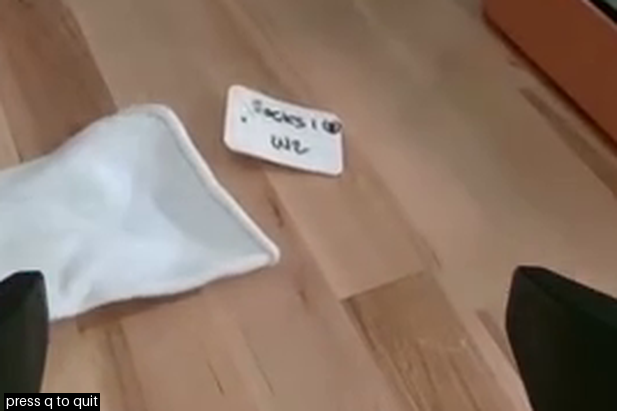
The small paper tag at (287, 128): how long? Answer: 51 millimeters
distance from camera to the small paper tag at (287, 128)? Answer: 310 millimeters
